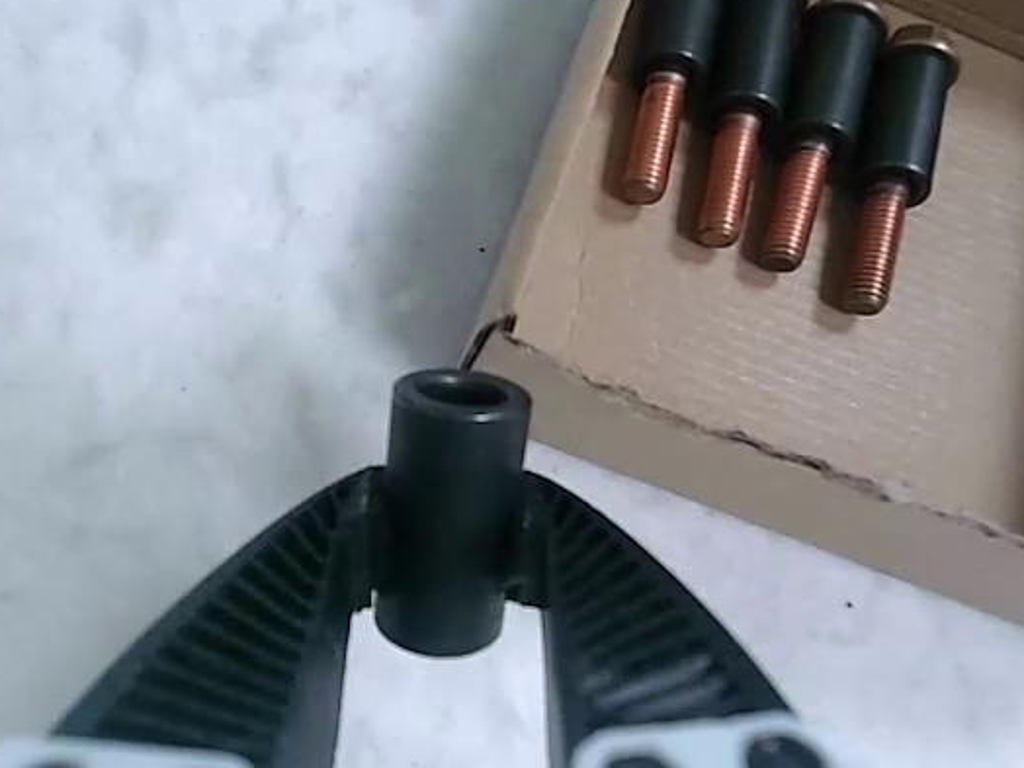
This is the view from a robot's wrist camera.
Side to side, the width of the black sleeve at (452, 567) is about 2 cm.
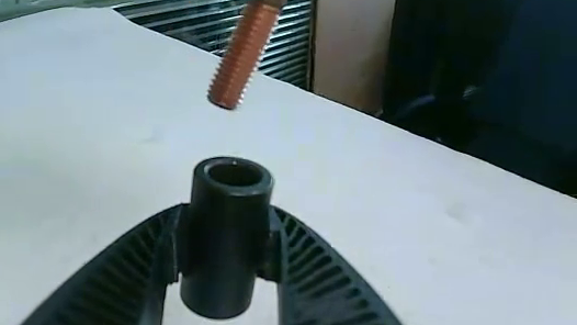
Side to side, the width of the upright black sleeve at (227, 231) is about 2 cm.
